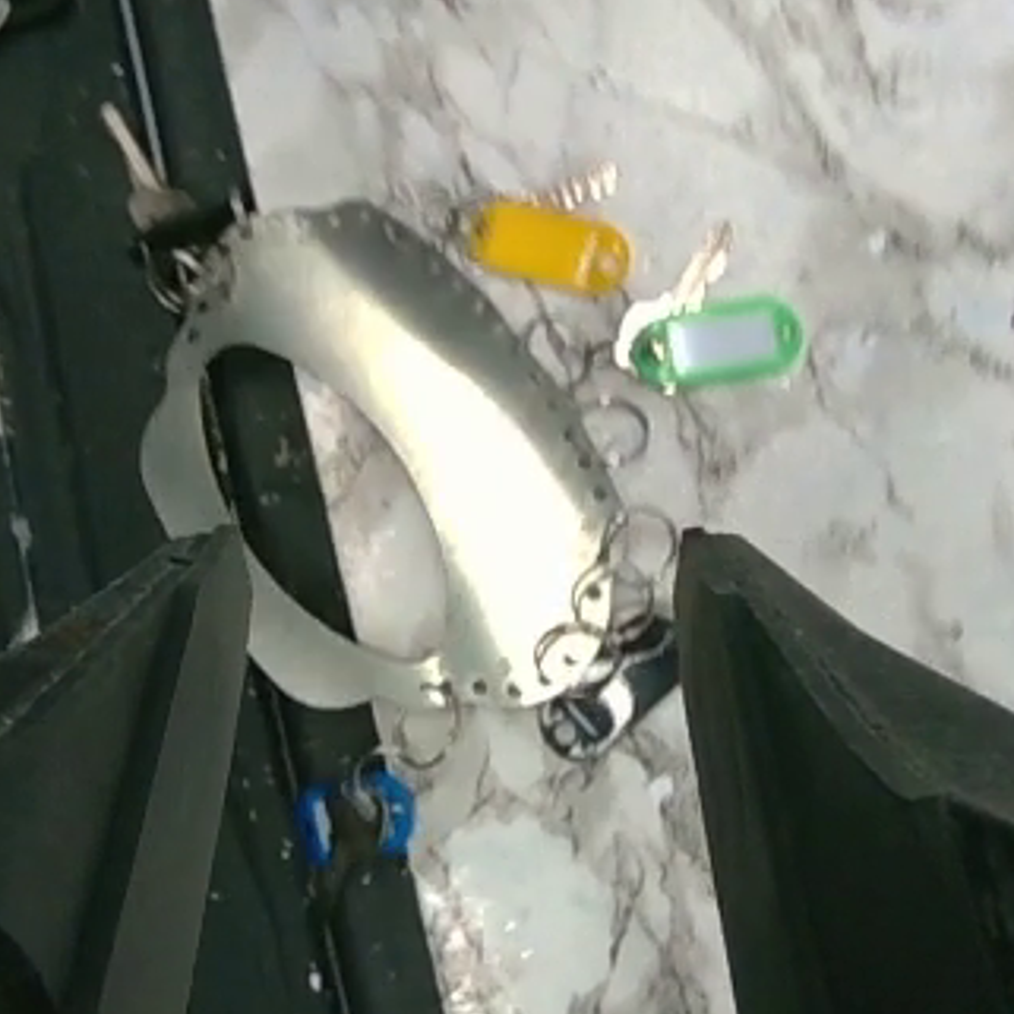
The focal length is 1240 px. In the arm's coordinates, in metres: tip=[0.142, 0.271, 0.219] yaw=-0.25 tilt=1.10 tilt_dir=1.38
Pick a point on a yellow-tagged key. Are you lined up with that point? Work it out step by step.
Yellow-tagged key: pixel (529, 241)
Spot straight below the gripper: (582, 637)
Gap right in the picture ≈ -0.013 m
Gap up in the picture ≈ 0.115 m
Picture right, in the arm's axes = (cos(yaw), sin(yaw)) = (cos(-0.25), sin(-0.25)) = (0.969, -0.247)
Picture up, in the arm's axes = (-sin(yaw), cos(yaw)) = (0.247, 0.969)
Move = gap right × picture right + gap up × picture up = -0.013 × (0.969, -0.247) + 0.115 × (0.247, 0.969) = (0.016, 0.115) m
New position = tip + move = (0.142, 0.271) + (0.016, 0.115) = (0.158, 0.386) m
Length of the move = √(0.016² + 0.115²) = 0.116 m
Lined up (within 0.02 m)? 0.116 ≥ 0.02, so no
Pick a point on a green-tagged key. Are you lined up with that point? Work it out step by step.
Green-tagged key: pixel (731, 342)
Spot straight below the gripper: (582, 637)
Gap right in the picture ≈ 0.045 m
Gap up in the picture ≈ 0.083 m
Picture right, in the arm's axes = (cos(yaw), sin(yaw)) = (cos(-0.25), sin(-0.25)) = (0.969, -0.247)
Picture up, in the arm's axes = (-sin(yaw), cos(yaw)) = (0.247, 0.969)
Move = gap right × picture right + gap up × picture up = 0.045 × (0.969, -0.247) + 0.083 × (0.247, 0.969) = (0.064, 0.069) m
New position = tip + move = (0.142, 0.271) + (0.064, 0.069) = (0.206, 0.340) m
Length of the move = √(0.064² + 0.069²) = 0.094 m
Lined up (within 0.02 m)? 0.094 ≥ 0.02, so no
